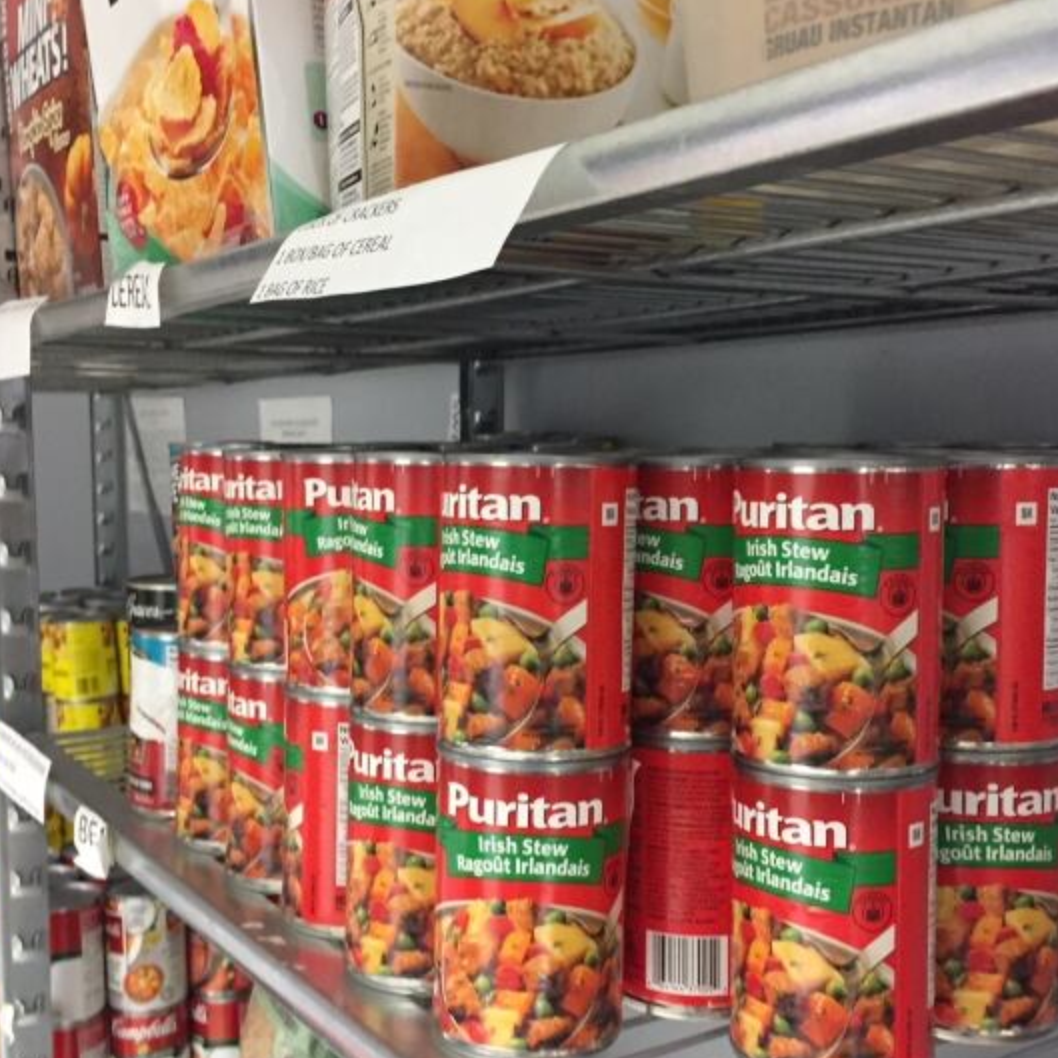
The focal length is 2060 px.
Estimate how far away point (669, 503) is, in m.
0.815
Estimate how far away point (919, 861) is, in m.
0.768
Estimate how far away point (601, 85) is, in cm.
84.2
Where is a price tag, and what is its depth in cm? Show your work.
Pixel: (409, 235)
Endpoints: (253, 295), (557, 151)
Apparent span = √((557 - 253)² + (295 - 151)²) = 336 px
True span ≈ 12.3 cm
Distance = focal length · true span / apparent span = 2060 · 12.3 / 336 = 75.4 cm
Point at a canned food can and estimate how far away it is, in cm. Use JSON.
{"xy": [833, 929], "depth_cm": 76.2}
